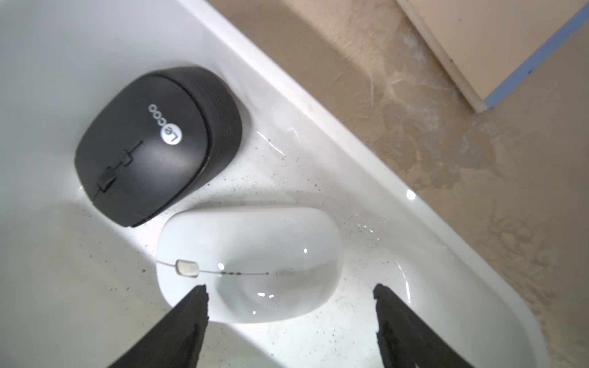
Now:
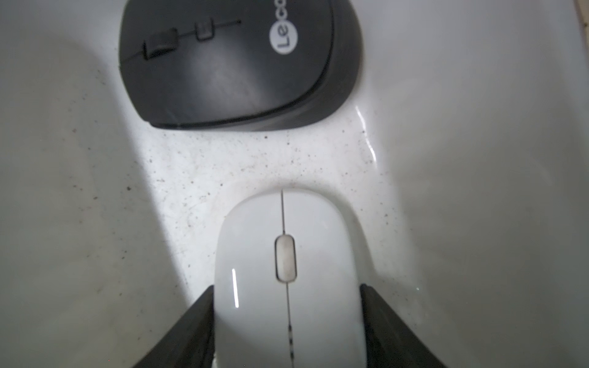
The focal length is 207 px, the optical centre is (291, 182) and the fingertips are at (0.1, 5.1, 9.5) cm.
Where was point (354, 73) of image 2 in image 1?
[236, 117]
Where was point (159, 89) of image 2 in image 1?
[122, 205]
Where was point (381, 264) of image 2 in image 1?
[330, 218]
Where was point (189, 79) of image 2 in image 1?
[134, 189]
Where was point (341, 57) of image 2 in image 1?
[217, 117]
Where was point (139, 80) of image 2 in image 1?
[108, 206]
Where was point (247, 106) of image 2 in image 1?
[180, 181]
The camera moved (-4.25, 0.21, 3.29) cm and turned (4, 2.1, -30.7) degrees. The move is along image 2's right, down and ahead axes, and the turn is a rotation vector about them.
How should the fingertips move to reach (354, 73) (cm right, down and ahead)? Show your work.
Same point in image 1: (236, 117)
Lens distortion: small
Corrected for the turn = (236, 117) rotated by (-4, -2.1, 30.7) degrees = (266, 111)
Disparity in x = 266 − 354 = -88 px
Pixels from centre = 266 − 291 = -25 px
Depth = (focal length × move right − pixels from centre × move ahead) / disparity = (207 × (-4.25) − (-25) × 3.29) / (-88) = (-879.75 − (-82.25)) / (-88) = -797.5 / (-88) = 9.1 cm
Right of the camera ≈ 2.8 cm
Down from the camera ≈ -4.4 cm
Offset = (right, down, depth) − fingertips = (2.8, -4.4, 9.1) − (0.1, 5.1, 9.5) = (2.7, -9.5, -0.4) cm
Between the fingers? no
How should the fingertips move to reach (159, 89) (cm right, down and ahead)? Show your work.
Same point in image 1: (122, 205)
Lens distortion: small
Corrected for the turn = (122, 205) rotated by (-4, -2.1, 30.7) degrees = (119, 126)
Disparity in x = 119 − 159 = -40 px
Pixels from centre = 119 − 291 = -172 px
Depth = (focal length × move right − pixels from centre × move ahead) / disparity = (207 × (-4.25) − (-172) × 3.29) / (-40) = (-879.75 − (-565.88)) / (-40) = -313.87 / (-40) = 7.8 cm
Right of the camera ≈ -5.0 cm
Down from the camera ≈ -3.3 cm
Offset = (right, down, depth) − fingertips = (-5.0, -3.3, 7.8) − (0.1, 5.1, 9.5) = (-5.1, -8.4, -1.7) cm
Between the fingers? no
